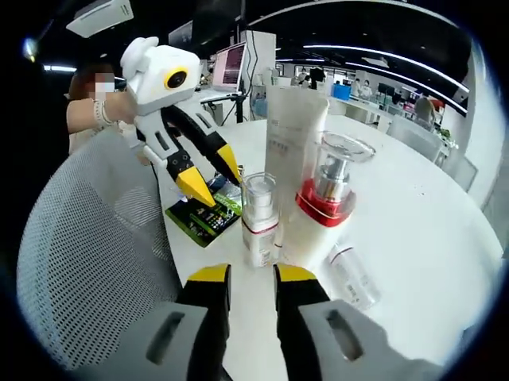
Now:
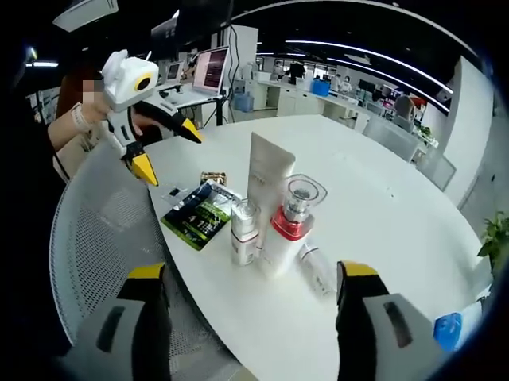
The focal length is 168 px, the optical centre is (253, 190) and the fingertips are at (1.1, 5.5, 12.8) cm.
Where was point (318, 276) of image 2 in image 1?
[351, 283]
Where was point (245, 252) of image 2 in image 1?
[259, 248]
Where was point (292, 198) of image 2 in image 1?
[327, 159]
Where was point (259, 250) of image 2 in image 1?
[278, 248]
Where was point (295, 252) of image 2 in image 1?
[327, 248]
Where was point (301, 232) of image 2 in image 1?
[340, 213]
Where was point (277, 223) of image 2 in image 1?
[305, 200]
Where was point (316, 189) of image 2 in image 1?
[360, 145]
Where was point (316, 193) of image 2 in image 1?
[360, 149]
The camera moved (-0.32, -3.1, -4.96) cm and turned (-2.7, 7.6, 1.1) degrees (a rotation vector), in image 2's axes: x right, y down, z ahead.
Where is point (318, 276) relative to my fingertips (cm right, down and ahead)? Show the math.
Match in image 1: (351, 283)
Lens distortion: too large to triangulate
Estimated depth ≈ 21.4 cm
Right of the camera ≈ 9.8 cm
Down from the camera ≈ 12.9 cm
Offset = (right, down, depth) - fingertips = (9.8, 12.9, 21.4) - (1.1, 5.5, 12.8) = (8.7, 7.4, 8.6) cm
Is that point where the fingertips would close? no
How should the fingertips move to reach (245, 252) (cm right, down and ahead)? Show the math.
Match in image 1: (259, 248)
Lens distortion: too large to triangulate
Estimated depth ≈ 20.6 cm
Right of the camera ≈ -1.0 cm
Down from the camera ≈ 8.0 cm
Offset = (right, down, depth) - fingertips = (-1.0, 8.0, 20.6) - (1.1, 5.5, 12.8) = (-2.1, 2.5, 7.8) cm
Is that point where the fingertips would close? no
